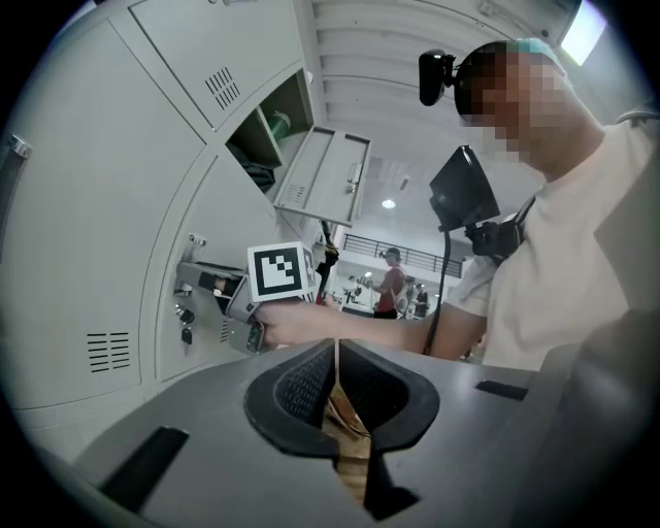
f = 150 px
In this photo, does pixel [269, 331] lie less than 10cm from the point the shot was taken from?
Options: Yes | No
No
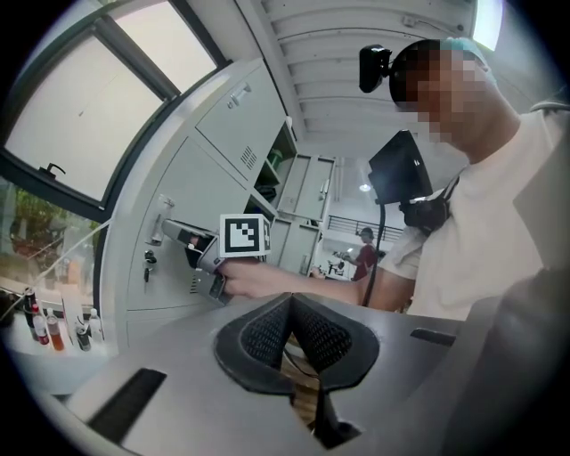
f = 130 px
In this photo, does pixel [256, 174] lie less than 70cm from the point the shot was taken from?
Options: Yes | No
Yes
